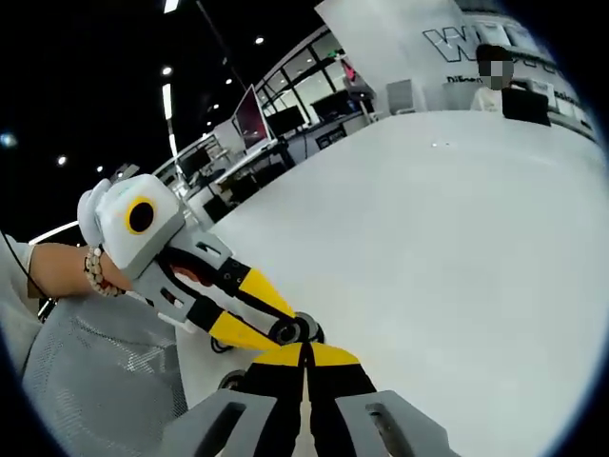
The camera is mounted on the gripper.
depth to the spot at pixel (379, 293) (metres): 0.15
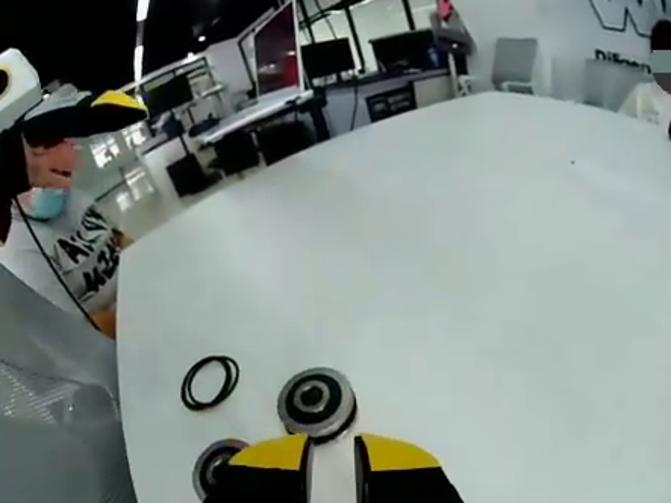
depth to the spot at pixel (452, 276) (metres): 0.24
